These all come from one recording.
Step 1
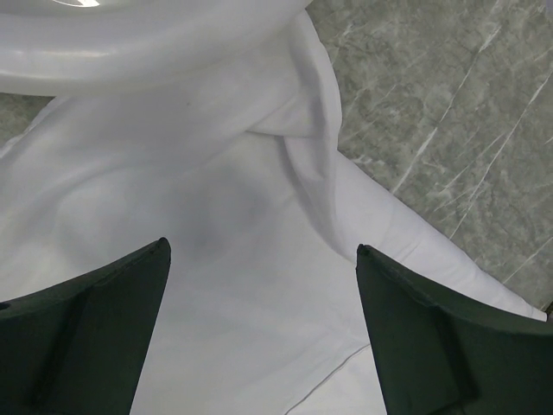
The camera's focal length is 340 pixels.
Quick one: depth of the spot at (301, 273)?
0.305 m
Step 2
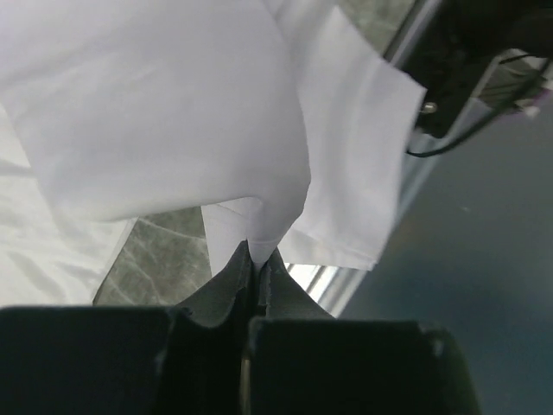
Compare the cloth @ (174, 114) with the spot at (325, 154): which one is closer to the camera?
The cloth @ (174, 114)
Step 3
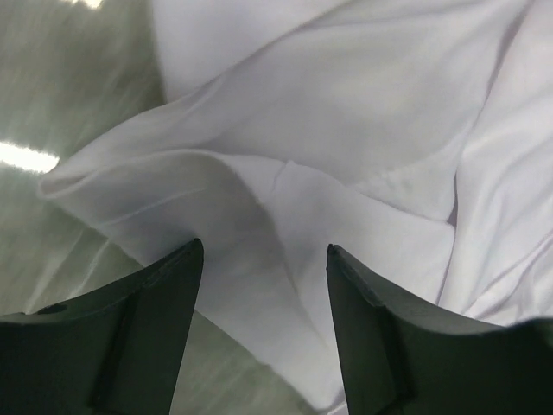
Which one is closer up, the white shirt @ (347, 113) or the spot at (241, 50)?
The spot at (241, 50)
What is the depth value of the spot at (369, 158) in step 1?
0.298 m
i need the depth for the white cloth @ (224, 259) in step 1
0.271 m
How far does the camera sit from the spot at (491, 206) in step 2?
0.342 m
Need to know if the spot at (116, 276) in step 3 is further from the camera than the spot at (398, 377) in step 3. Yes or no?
Yes
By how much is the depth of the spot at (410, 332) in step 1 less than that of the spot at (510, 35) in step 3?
0.072 m
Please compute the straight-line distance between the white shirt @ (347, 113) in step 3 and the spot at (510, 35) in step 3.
0.093 m
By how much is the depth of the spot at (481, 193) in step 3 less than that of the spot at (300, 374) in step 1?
0.153 m
